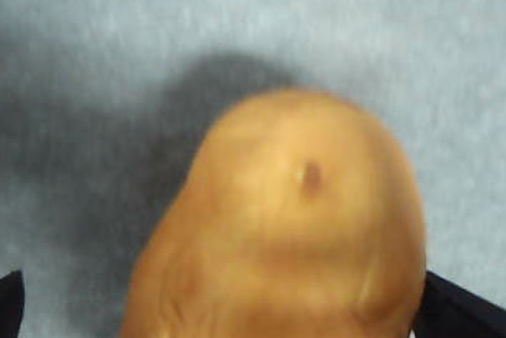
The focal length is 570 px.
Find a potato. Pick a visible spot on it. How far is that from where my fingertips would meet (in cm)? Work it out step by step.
Where the fingertips would meet: pixel (216, 288), depth ~ 13.3 cm
Potato: pixel (277, 279), depth ~ 10.3 cm
Ahead = object depth - fingertip depth = 10.3 - 13.3 = -3.0 cm
Right of the fingertips ~ 1.1 cm
Down from the fingertips ~ -0.8 cm
Straight-line distance = sqrt(ahead**2 + right**2 + down**2) = sqrt((-3.0)**2 + 1.1**2 + (-0.8)**2) = 3.3 cm
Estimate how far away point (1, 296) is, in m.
0.12
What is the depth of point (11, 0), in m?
0.14
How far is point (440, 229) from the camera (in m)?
0.16
